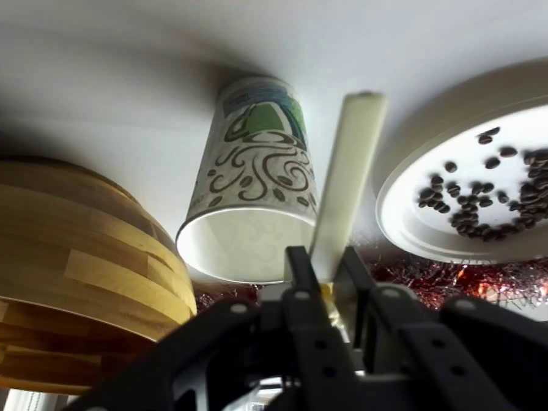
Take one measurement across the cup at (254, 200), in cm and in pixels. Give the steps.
True size ~ 13.3 cm
Opposite edges: (231, 281), (289, 86)
Size in the image = sqrt((289 - 231)**2 + (281 - 86)**2) = 203 px
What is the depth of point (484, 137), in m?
0.320
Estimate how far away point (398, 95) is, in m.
0.298
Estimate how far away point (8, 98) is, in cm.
32.4
